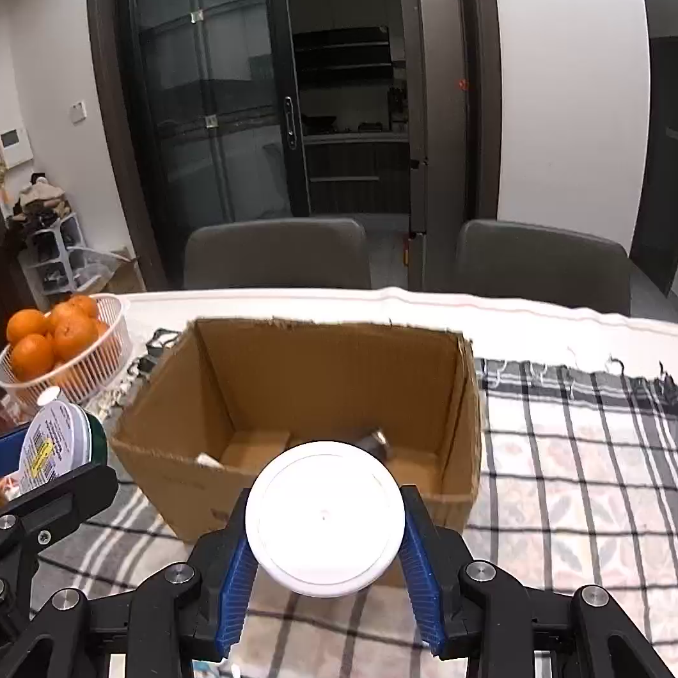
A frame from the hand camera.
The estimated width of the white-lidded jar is 3.9 cm.
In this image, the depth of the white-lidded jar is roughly 9.2 cm.
